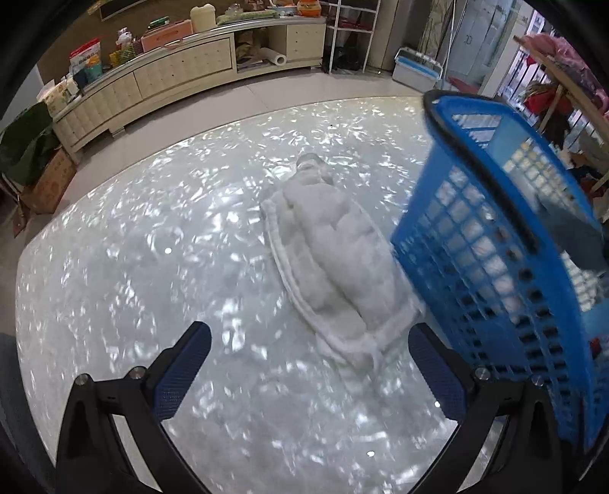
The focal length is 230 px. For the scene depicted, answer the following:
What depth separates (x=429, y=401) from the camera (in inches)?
5.59

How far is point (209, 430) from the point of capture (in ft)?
0.409

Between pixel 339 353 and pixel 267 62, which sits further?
pixel 267 62

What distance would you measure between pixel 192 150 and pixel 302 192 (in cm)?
16.0

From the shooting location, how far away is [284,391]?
0.144 metres

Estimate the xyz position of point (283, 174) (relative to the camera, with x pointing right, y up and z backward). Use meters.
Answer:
(-0.024, 0.080, -0.223)

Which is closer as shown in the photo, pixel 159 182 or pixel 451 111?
pixel 451 111

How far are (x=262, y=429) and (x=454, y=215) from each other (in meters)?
0.185

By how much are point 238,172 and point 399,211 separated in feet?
0.548

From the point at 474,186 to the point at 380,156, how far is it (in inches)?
7.45

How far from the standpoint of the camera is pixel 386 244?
0.183m

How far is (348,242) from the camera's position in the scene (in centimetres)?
16.6

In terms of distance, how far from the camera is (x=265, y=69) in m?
1.055

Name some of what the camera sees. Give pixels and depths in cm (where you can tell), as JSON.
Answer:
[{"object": "glossy pearl-patterned table", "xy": [133, 266], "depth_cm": 17.2}, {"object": "grey cloth", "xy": [571, 232]}]

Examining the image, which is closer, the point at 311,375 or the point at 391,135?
the point at 311,375

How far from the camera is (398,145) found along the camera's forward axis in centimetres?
26.1

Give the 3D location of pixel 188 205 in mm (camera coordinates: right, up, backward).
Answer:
(-116, 47, -201)

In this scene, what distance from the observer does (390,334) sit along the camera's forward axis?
158 millimetres
